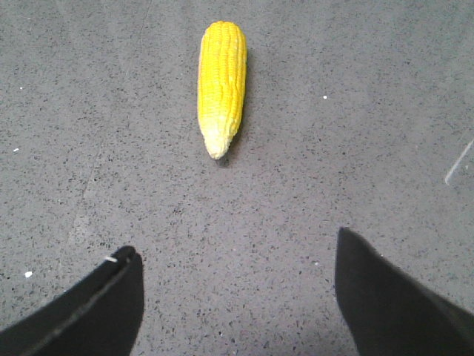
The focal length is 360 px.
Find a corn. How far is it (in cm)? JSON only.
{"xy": [223, 58], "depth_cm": 37.0}
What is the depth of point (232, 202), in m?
0.319
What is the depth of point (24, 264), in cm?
28.3
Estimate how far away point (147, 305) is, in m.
0.265
